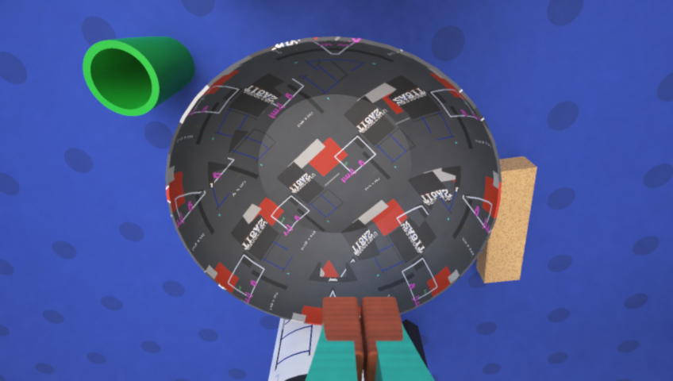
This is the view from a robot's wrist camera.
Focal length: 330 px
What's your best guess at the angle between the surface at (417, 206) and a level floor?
45 degrees.
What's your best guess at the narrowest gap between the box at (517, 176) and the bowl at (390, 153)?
2.5 cm.
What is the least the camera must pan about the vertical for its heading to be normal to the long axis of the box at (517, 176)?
81 degrees.
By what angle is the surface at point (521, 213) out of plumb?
90 degrees.
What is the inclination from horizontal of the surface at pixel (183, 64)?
86 degrees.
